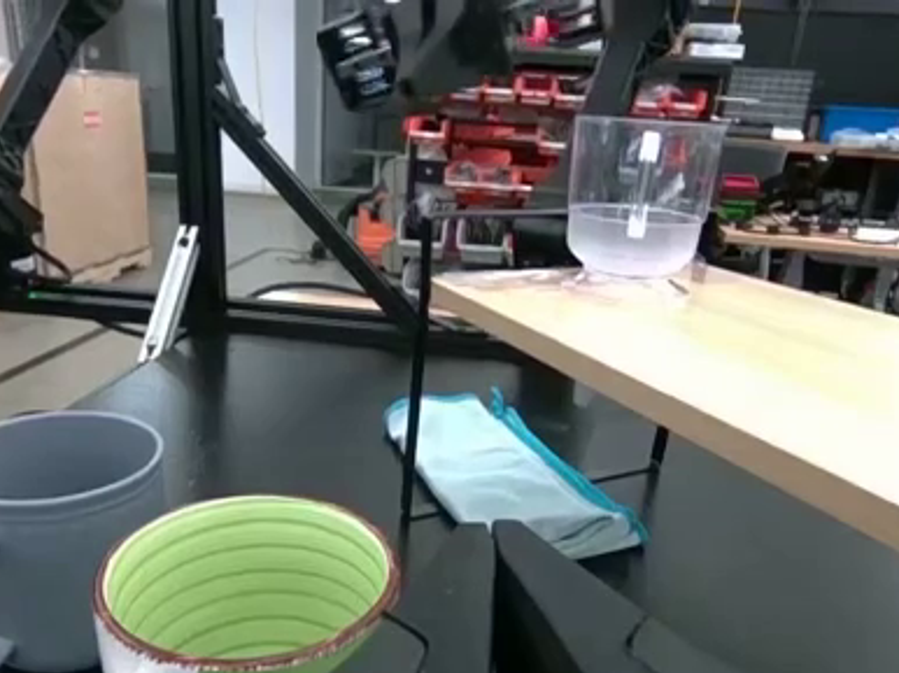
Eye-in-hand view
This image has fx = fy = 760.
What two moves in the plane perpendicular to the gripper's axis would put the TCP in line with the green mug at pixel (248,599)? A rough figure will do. left: 7 centimetres; down: 10 centimetres
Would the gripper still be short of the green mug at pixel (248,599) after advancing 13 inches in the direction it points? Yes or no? no
